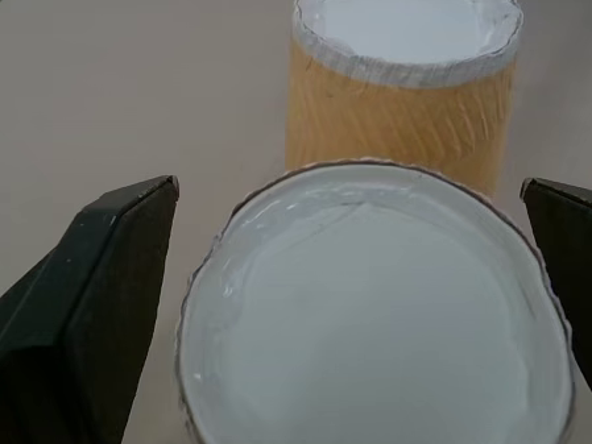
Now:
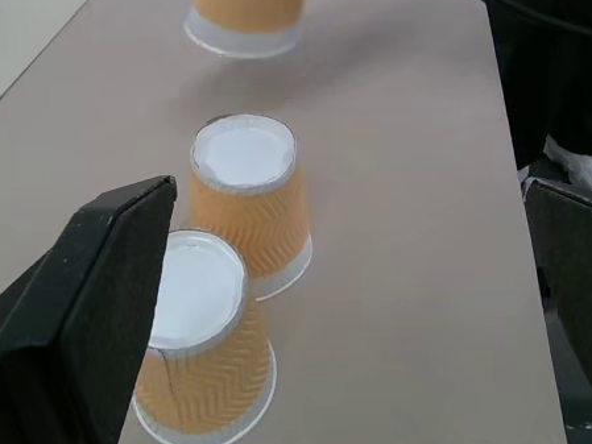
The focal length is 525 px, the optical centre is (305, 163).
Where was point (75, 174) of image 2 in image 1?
[73, 133]
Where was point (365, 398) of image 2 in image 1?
out of view
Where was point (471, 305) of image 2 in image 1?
out of view
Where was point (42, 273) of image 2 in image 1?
on the gripper
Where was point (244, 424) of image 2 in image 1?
out of view
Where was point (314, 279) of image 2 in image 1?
hidden
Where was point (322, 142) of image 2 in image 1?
hidden
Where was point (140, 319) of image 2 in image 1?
on the gripper
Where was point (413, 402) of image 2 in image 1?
out of view
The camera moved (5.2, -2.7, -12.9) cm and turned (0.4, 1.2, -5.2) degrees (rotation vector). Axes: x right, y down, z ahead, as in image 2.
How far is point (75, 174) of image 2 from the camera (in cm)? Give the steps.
Match in image 1: (73, 133)
Lens distortion: small
Corrected for the turn = (73, 133) rotated by (-0.4, -1.2, 5.2) degrees = (63, 115)
Disparity in y = 115 - 174 = -59 px
Pixels from centre = 115 - 163 = -48 px
Depth = (focal length * move down - pixels from centre * move ahead) / disparity = (525 * (-2.7) - (-48) * (-12.9)) / (-59) = (-1417.5 - 619.2) / (-59) = -2036.7 / (-59) = 34.5 cm
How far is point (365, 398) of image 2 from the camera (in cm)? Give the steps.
Match in image 1: out of view, so can't triangulate
Estimated depth: about 24.6 cm
